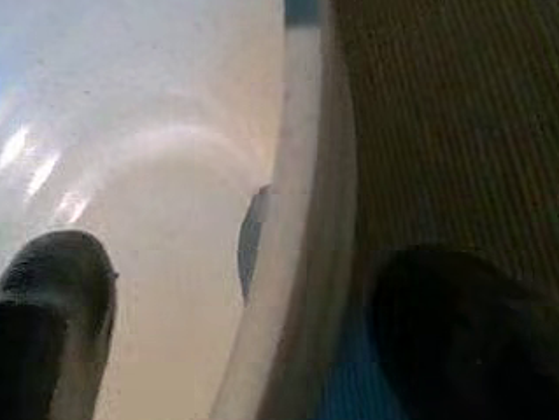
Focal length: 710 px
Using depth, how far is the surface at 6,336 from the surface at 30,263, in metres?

around 0.018 m

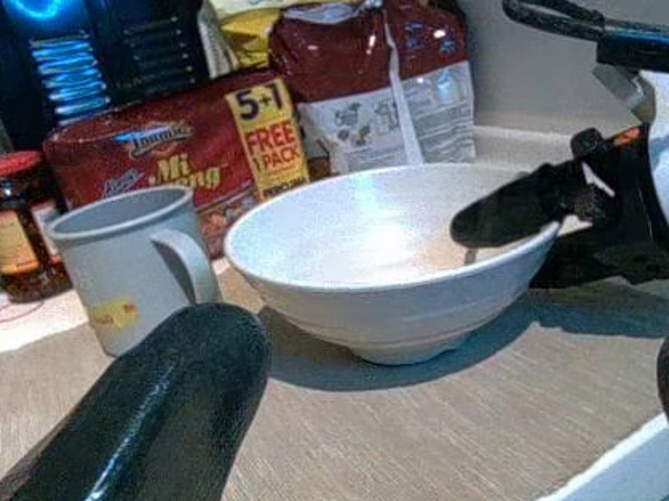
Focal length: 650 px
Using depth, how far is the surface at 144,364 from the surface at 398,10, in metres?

around 0.494 m

